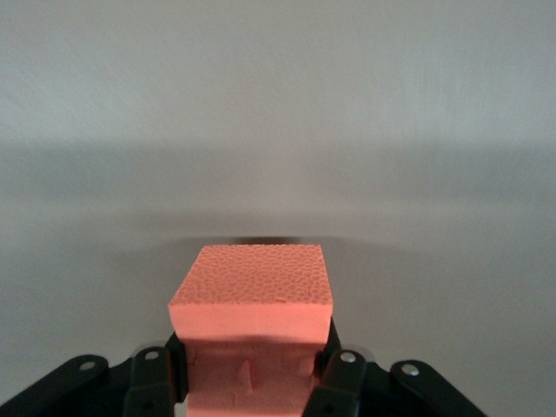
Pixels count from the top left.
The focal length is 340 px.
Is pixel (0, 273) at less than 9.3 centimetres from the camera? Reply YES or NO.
NO
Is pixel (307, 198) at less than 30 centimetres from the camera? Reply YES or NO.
YES
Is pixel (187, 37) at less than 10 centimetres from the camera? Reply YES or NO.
NO
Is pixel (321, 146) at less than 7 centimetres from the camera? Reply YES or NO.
NO
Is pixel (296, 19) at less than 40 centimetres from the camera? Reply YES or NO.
YES
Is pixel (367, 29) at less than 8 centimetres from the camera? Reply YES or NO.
NO
